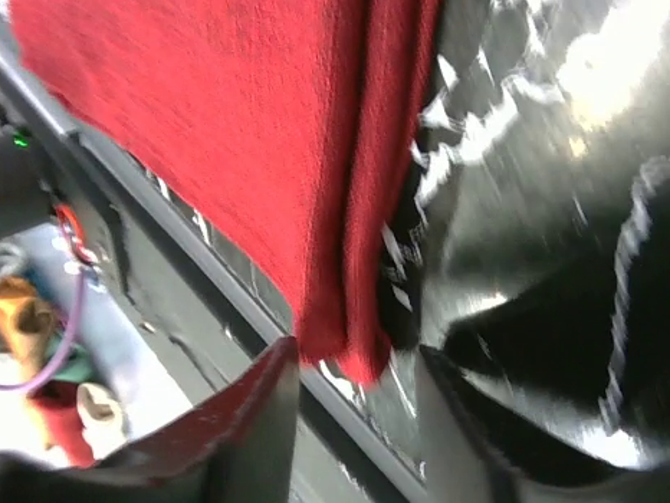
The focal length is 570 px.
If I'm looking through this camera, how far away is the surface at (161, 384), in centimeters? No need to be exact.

That's 43 cm.

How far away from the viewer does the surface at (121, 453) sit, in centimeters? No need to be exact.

It's roughly 8 cm from the lens.

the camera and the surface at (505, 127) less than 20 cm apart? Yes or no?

yes

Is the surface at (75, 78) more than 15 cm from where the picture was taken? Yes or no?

yes

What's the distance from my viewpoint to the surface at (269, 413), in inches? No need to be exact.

4 in.

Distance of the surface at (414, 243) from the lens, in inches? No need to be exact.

5 in, roughly.

